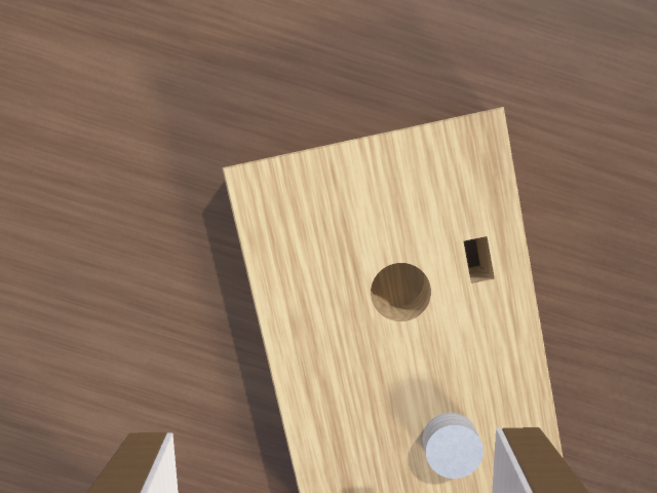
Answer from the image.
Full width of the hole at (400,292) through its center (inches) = 0.7
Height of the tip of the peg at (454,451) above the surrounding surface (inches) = 0.3
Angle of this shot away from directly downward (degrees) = 9
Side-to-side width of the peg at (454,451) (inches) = 0.6
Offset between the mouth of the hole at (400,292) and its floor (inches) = 0.7
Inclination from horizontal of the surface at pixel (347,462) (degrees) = 0
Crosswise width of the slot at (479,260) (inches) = 0.3
